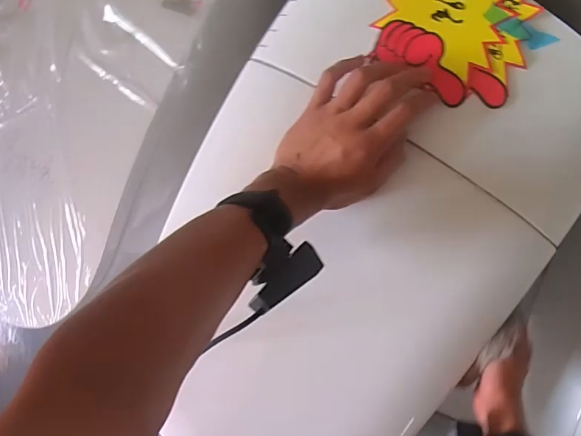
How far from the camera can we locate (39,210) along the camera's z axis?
1.874ft

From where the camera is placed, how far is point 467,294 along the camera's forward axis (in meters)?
0.427

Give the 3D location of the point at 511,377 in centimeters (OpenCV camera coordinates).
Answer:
(23.8, 16.8, 42.6)

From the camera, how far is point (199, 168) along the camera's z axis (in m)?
0.493

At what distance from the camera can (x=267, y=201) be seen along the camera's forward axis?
1.150ft

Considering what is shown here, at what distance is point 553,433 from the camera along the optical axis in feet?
1.764

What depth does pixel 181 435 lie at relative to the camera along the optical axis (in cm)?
52.6

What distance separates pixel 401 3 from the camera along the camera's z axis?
40.0 centimetres

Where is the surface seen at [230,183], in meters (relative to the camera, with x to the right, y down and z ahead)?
(-0.065, -0.038, 0.487)

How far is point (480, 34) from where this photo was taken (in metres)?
0.382

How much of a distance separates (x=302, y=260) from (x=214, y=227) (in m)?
0.099

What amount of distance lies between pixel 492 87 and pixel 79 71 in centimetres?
48.9

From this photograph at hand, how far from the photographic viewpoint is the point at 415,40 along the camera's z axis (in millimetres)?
398

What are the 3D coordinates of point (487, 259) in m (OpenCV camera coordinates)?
(0.195, 0.037, 0.422)
